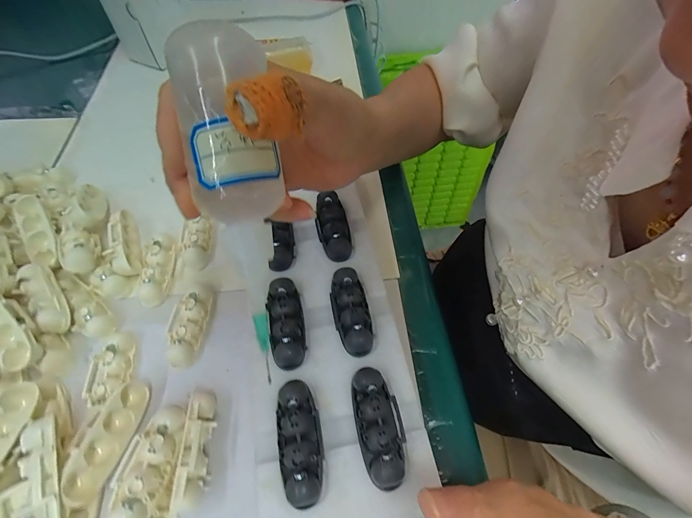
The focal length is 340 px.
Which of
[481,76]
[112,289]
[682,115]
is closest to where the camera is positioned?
[682,115]

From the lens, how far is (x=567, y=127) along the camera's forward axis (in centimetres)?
22.3

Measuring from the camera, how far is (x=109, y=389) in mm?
219

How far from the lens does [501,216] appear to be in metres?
0.25

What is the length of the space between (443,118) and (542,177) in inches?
4.59

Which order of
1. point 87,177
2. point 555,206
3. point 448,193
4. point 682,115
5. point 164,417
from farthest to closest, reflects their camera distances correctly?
1. point 448,193
2. point 87,177
3. point 555,206
4. point 164,417
5. point 682,115

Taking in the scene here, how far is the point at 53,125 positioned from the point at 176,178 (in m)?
0.38

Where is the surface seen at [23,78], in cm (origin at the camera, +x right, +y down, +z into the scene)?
(-43.1, -24.1, 45.8)

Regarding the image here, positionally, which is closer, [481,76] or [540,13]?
[540,13]

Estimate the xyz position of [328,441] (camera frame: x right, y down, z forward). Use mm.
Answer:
(-10, 107, 200)

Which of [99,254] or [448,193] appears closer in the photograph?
[99,254]

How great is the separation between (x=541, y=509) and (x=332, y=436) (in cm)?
10.8

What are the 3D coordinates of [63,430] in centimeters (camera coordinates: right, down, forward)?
(-17.3, 10.5, 21.0)

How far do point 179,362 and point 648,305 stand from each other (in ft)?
0.96

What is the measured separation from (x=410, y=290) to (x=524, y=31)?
209mm

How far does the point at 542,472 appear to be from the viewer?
0.32 metres

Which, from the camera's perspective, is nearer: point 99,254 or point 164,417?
point 164,417

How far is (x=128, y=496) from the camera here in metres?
0.17

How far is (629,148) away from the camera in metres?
0.18

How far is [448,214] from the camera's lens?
4.331ft

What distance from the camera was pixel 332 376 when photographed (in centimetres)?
21.9

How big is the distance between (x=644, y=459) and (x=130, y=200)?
0.76m

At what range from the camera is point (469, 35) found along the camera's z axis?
311mm
